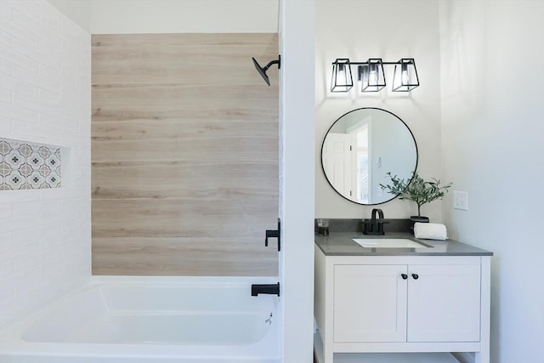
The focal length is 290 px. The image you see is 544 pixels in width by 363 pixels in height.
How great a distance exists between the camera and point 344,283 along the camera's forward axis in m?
1.61

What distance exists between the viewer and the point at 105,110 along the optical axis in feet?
7.19

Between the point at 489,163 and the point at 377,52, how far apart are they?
3.68 feet

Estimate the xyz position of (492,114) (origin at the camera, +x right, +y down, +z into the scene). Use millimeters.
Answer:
(1296, -394, 1721)

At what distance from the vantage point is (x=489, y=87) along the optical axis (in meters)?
1.75

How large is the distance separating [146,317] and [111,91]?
1668mm

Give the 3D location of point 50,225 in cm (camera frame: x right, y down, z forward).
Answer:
(-136, 27, 180)

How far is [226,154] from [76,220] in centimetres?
114

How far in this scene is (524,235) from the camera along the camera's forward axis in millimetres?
1499

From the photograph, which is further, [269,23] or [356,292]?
[269,23]

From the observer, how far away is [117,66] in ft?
7.19

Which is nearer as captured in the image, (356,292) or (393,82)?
(356,292)

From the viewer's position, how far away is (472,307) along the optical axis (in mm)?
1609

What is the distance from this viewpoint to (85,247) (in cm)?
213

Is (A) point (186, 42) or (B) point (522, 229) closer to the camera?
(B) point (522, 229)

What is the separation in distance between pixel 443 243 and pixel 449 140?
0.77m

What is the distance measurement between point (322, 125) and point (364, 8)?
945 mm

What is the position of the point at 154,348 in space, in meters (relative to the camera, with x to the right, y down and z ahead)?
(-0.54, 0.76, 1.33)

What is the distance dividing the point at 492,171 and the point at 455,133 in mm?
460

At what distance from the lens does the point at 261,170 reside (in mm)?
2205

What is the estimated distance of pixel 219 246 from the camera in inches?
87.0
